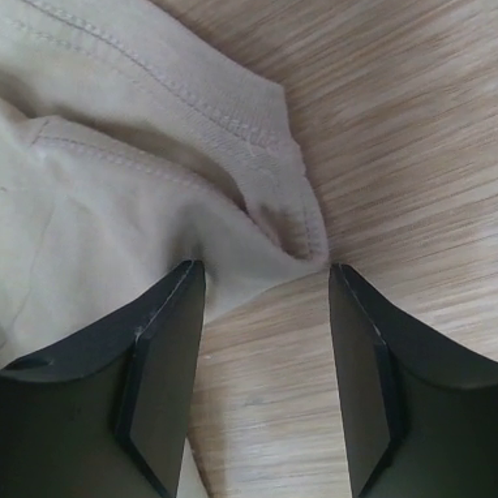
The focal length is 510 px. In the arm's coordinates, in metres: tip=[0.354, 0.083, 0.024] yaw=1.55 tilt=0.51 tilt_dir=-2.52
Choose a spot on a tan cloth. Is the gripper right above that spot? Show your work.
Tan cloth: at (58, 146)
Going straight down, the gripper lands at: (266, 272)
Error right in the picture: about -0.063 m
Error up in the picture: about 0.033 m
Picture right, in the arm's axes = (cos(yaw), sin(yaw)) = (cos(1.55), sin(1.55)) = (0.021, 1.000)
Picture up, in the arm's axes = (-sin(yaw), cos(yaw)) = (-1.000, 0.021)
Move = error right * picture right + error up * picture up = -0.063 * (0.021, 1.000) + 0.033 * (-1.000, 0.021) = (-0.034, -0.062) m
New position = tip + move = (0.354, 0.083) + (-0.034, -0.062) = (0.320, 0.021) m
Distance to move = sqrt((-0.034)^2 + (-0.062)^2) = 0.071 m
Lined up (within 0.02 m)? 0.071 >= 0.02, so no
